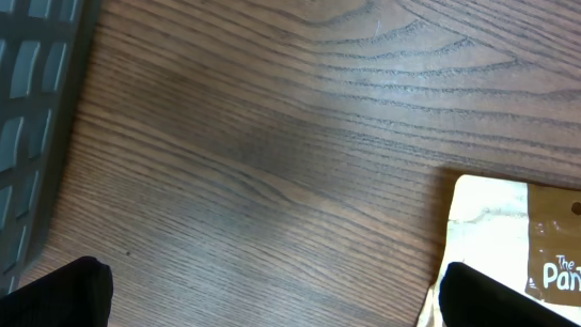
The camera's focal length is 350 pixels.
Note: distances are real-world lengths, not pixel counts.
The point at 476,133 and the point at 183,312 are 24.2 centimetres apart.
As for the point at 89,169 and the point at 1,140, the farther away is the point at 89,169.
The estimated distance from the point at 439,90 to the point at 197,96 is 15.1 centimetres.
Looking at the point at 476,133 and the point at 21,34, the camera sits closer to the point at 21,34.
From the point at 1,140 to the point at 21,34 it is 4.8 centimetres.
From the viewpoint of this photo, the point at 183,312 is 26.2 centimetres away.
